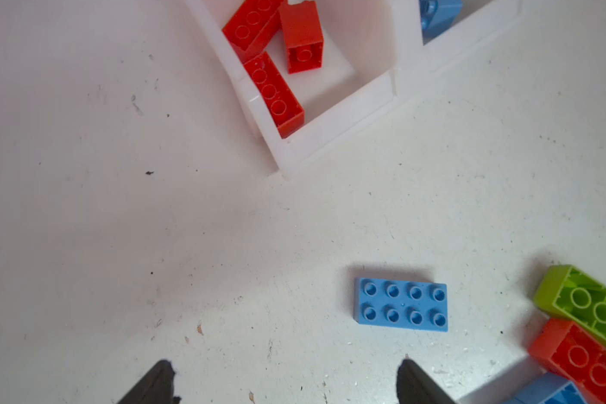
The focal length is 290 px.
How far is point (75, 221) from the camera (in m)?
0.26
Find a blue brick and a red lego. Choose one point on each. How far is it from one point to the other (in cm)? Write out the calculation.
Blue brick: at (402, 304), depth: about 21.2 cm
Red lego: at (298, 16), depth: about 24.4 cm
Gap across the image: about 22.9 cm
Depth gap = 24.4 - 21.2 = 3.2 cm
Distance = sqrt(gap across the image^2 + depth gap^2) = sqrt(22.9^2 + 3.2^2) = 23.1 cm
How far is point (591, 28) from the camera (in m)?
0.26
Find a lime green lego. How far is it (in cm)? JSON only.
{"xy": [572, 297], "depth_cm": 20.6}
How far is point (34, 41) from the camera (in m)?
0.30
